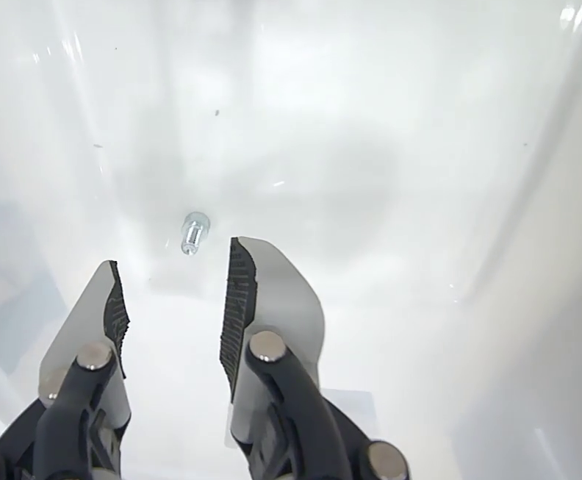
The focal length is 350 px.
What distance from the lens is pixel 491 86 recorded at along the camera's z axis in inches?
5.46

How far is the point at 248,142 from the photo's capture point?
5.65 inches

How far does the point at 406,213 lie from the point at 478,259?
0.046 m

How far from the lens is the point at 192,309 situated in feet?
0.644

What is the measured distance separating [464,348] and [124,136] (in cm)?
21.6

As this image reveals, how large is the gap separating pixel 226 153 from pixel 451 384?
20.7 centimetres

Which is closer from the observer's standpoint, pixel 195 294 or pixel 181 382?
pixel 195 294

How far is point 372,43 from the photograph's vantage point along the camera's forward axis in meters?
0.128

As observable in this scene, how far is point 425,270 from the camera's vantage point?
7.36 inches

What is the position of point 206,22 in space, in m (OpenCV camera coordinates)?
(-0.028, -0.073, 0.118)

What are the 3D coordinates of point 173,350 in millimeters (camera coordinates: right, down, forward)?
(-78, 73, 218)

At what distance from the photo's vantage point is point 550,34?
0.426ft

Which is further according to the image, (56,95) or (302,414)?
(56,95)

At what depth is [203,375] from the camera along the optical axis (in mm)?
235

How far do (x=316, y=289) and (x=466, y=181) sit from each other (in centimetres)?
8.2

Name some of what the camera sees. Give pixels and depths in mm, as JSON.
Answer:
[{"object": "small silver bolt", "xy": [194, 234], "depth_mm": 156}]

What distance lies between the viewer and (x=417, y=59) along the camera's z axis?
132mm

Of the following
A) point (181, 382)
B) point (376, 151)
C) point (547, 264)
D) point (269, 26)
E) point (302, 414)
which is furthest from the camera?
point (181, 382)
